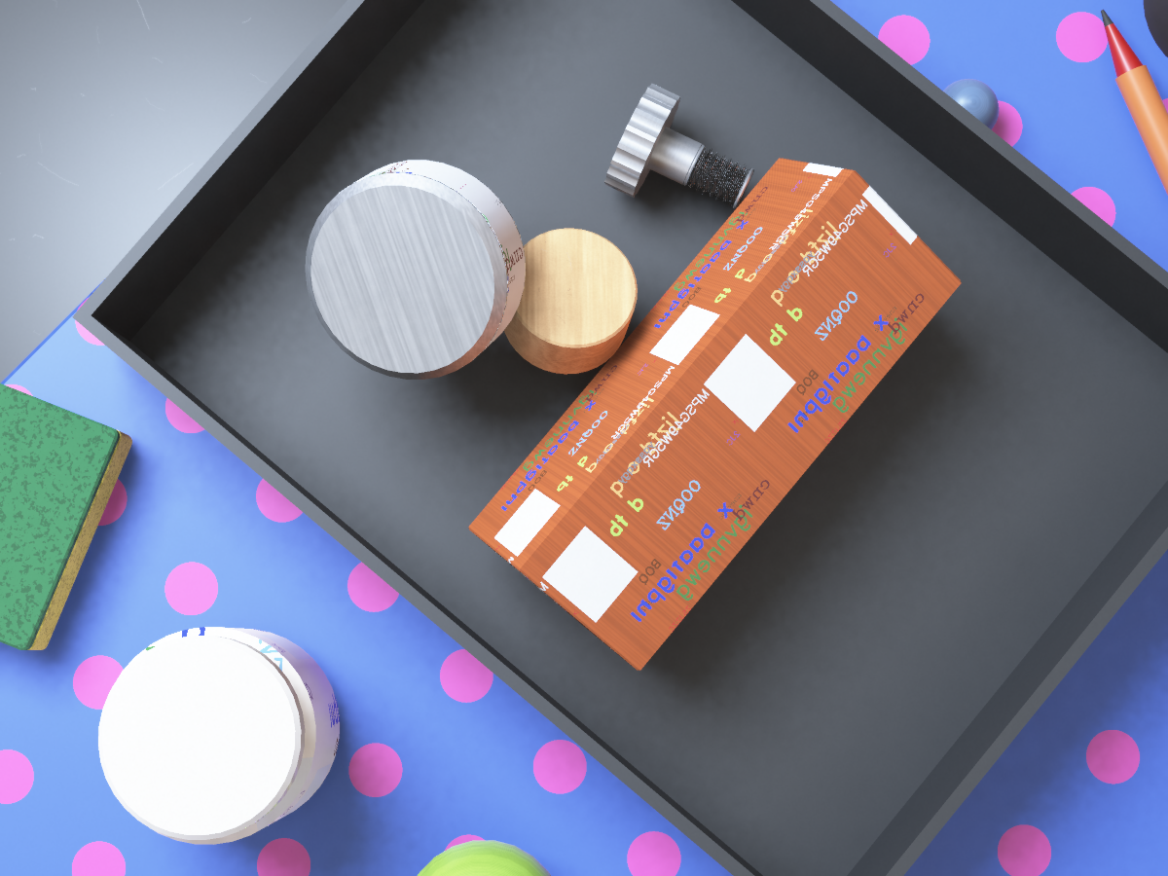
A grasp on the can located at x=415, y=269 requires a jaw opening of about 8.8 cm.
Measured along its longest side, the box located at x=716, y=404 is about 20.8 cm.
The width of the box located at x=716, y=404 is 9.6 cm.
